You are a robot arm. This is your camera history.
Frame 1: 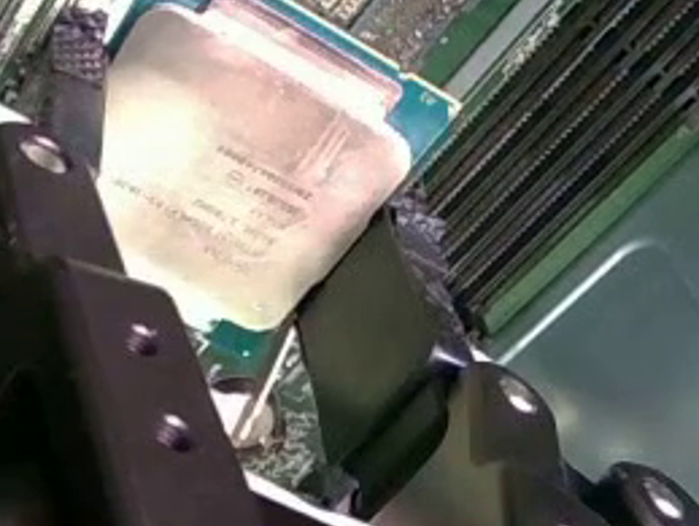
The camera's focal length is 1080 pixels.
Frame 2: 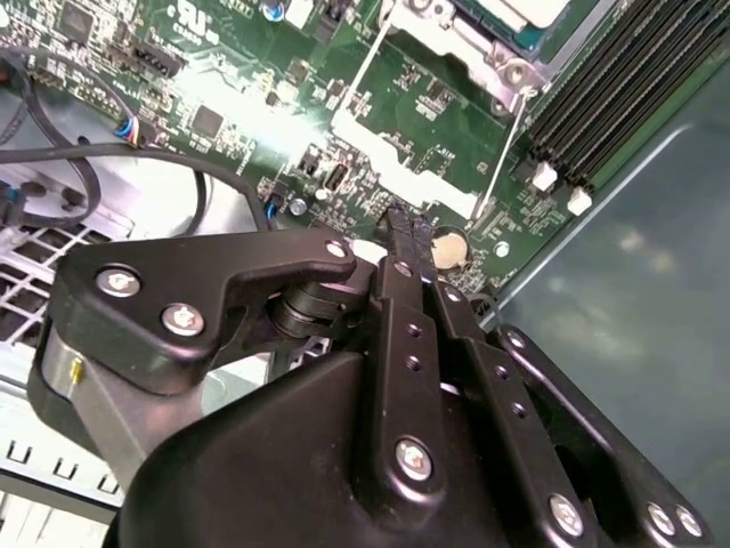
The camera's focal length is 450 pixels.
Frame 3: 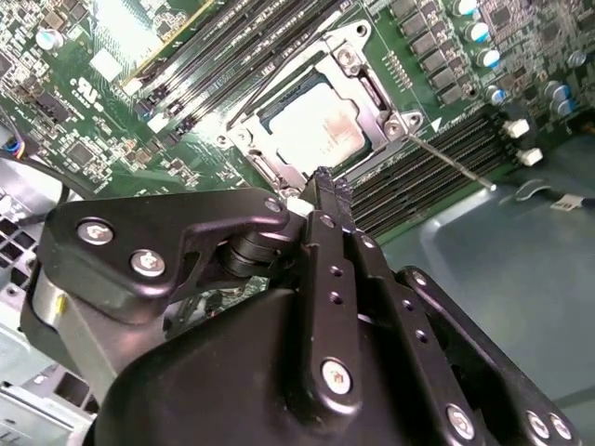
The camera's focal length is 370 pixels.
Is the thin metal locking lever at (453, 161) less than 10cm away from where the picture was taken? no
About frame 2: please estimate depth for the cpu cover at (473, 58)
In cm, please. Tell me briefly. Close to 17.1cm.
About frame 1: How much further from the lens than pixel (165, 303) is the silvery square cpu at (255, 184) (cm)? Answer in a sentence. It's 5.3cm deeper.
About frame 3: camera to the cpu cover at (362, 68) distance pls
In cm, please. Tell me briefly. Roughly 18.8cm from the viewpoint.
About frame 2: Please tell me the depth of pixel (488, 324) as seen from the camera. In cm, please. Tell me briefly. About 23.5cm.
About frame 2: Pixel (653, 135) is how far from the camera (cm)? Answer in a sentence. The camera is 19.0cm from pixel (653, 135).
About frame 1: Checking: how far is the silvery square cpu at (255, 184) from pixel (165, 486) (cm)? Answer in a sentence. My estimate is 7.7cm.
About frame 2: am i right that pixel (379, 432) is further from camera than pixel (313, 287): no
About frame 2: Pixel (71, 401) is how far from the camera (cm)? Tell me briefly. Depth: 7.4cm.
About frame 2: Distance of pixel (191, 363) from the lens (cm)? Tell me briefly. Maybe 6.8cm.
